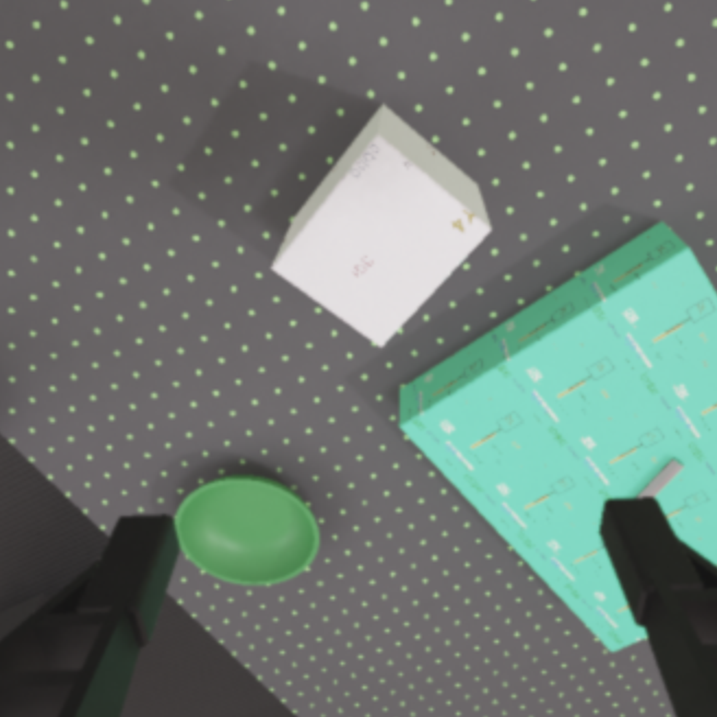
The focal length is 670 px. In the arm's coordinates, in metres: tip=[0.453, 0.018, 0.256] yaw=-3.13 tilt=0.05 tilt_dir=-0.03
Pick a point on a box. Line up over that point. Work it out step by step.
Box: pixel (383, 228)
Going straight down, the gripper lands at: (401, 185)
Error right in the image ≈ -0.007 m
Error up in the image ≈ -0.018 m
Image right, in the arm's axes = (cos(yaw), sin(yaw)) = (cos(-3.13), sin(-3.13)) = (-1.000, -0.012)
Image up, in the arm's axes = (-sin(yaw), cos(yaw)) = (0.012, -1.000)
Move = error right × image right + error up × image up = -0.007 × (-1.000, -0.012) + (-0.018) × (0.012, -1.000) = (0.007, 0.018) m
Target = tip + move = (0.453, 0.018) + (0.007, 0.018) = (0.460, 0.036) m
Distance to move = √(0.007² + 0.018²) = 0.019 m
Lined up before the move (within 0.02 m)? 0.019 < 0.02, so yes
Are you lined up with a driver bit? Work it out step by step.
Driver bit: pixel (661, 477)
Going straight down, the gripper lands at: (401, 185)
Error right in the image ≈ 0.141 m
Error up in the image ≈ -0.172 m
Image right, in the arm's axes = (cos(yaw), sin(yaw)) = (cos(-3.13), sin(-3.13)) = (-1.000, -0.012)
Image up, in the arm's axes = (-sin(yaw), cos(yaw)) = (0.012, -1.000)
Move = error right × image right + error up × image up = 0.141 × (-1.000, -0.012) + (-0.172) × (0.012, -1.000) = (-0.143, 0.170) m
Target = tip + move = (0.453, 0.018) + (-0.143, 0.170) = (0.310, 0.188) m
Distance to move = √((-0.143)² + 0.170²) = 0.222 m
Lined up (within 0.02 m)? 0.222 ≥ 0.02, so no
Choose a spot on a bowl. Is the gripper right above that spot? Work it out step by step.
Bowl: pixel (248, 530)
Going straight down, the gripper lands at: (401, 185)
Error right in the image ≈ -0.106 m
Error up in the image ≈ -0.249 m
Image right, in the arm's axes = (cos(yaw), sin(yaw)) = (cos(-3.13), sin(-3.13)) = (-1.000, -0.012)
Image up, in the arm's axes = (-sin(yaw), cos(yaw)) = (0.012, -1.000)
Move = error right × image right + error up × image up = -0.106 × (-1.000, -0.012) + (-0.249) × (0.012, -1.000) = (0.103, 0.250) m
Target = tip + move = (0.453, 0.018) + (0.103, 0.250) = (0.556, 0.268) m
Distance to move = √(0.103² + 0.250²) = 0.270 m
Lined up (within 0.02 m)? 0.270 ≥ 0.02, so no
